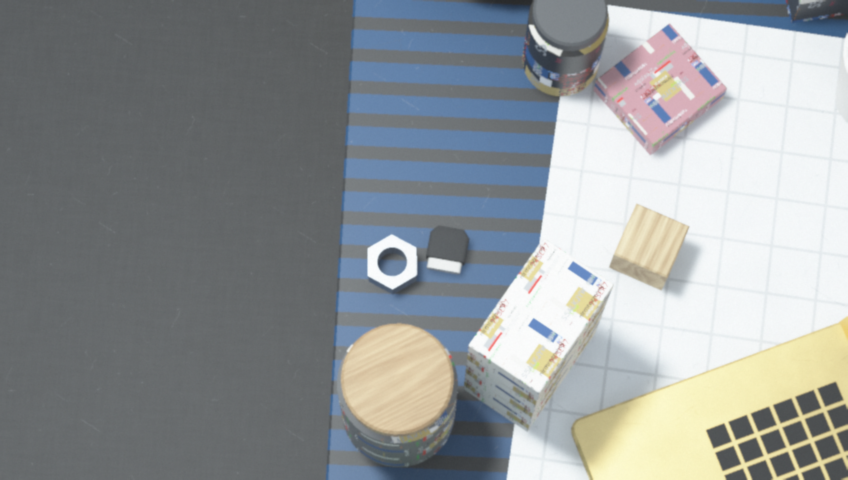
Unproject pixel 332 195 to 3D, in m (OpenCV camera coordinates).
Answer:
(-0.101, -0.049, 2.372)

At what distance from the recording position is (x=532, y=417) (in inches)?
64.22

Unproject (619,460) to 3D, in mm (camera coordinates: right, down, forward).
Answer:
(153, 172, 1671)

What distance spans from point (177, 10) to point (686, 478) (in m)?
1.004

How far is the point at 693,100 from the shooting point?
1.729 metres

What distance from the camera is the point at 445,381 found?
1556 millimetres

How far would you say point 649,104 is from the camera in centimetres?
172.8

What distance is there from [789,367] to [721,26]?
0.962 feet

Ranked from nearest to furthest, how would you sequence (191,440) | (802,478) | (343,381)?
(343,381) → (802,478) → (191,440)

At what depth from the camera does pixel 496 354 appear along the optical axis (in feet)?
5.029

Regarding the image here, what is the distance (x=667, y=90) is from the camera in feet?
5.680

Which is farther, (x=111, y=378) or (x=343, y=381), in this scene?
(x=111, y=378)

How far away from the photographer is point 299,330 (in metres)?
2.333

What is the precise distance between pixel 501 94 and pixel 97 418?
2.473ft

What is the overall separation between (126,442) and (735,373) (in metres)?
0.840

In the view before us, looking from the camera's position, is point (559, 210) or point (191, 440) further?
point (191, 440)

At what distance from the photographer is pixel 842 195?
173.9 centimetres
